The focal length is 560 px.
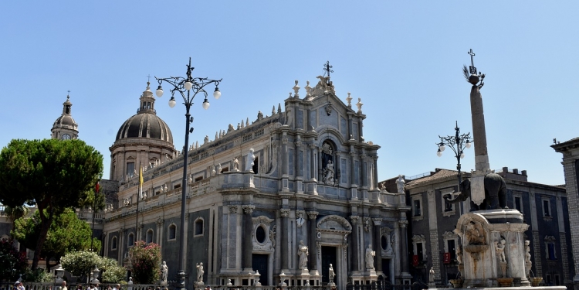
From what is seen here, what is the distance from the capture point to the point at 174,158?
178 feet

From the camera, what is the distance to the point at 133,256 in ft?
117

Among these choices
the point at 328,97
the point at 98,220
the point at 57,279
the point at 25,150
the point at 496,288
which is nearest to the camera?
the point at 496,288

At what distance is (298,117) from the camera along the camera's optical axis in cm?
4125

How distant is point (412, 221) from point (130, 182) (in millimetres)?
32370

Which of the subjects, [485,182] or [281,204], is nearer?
[485,182]

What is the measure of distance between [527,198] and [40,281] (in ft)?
114

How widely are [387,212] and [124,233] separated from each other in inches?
947

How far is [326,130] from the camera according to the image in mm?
42844

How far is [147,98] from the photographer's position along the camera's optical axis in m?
75.8

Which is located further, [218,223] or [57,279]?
[218,223]

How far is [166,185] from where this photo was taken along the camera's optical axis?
50594 millimetres

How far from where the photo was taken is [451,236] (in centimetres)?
4247

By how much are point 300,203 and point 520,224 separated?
2254 centimetres

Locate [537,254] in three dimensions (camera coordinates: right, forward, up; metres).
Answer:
(18.96, 42.94, -8.38)

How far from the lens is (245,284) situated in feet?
118

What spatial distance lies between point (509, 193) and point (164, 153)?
143 ft

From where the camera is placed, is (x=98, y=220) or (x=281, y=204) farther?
(x=98, y=220)

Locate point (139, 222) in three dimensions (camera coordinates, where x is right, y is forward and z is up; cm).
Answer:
(-1303, 4878, -670)

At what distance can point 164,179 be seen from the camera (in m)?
54.3

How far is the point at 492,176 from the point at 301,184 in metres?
21.8

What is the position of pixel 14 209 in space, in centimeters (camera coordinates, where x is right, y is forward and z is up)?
(-1968, 4019, -464)

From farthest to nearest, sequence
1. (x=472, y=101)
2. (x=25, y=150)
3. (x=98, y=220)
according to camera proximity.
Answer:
(x=98, y=220) → (x=25, y=150) → (x=472, y=101)
